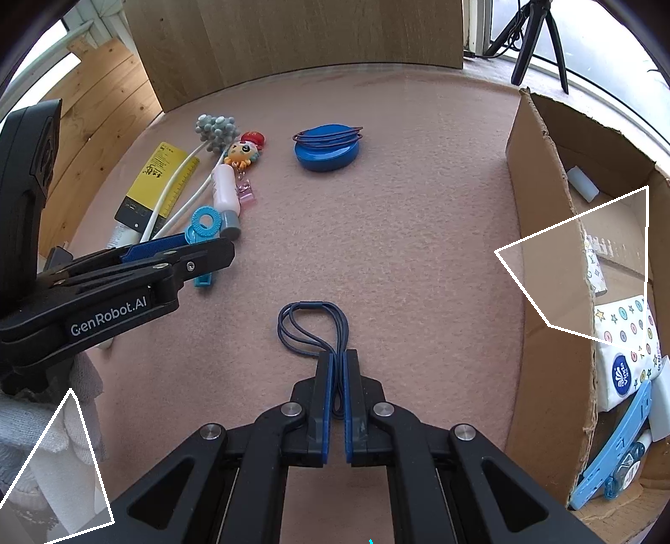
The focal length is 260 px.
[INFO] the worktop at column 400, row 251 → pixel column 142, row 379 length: 19.9 cm
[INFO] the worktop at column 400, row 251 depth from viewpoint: 14.4 cm
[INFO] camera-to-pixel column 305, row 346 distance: 13.1 cm
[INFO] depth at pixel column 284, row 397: 12.1 cm
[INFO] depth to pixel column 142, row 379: 14.0 cm
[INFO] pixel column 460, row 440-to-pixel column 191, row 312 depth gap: 9.8 cm
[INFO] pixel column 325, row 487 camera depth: 9.7 cm
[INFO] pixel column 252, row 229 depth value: 17.2 cm
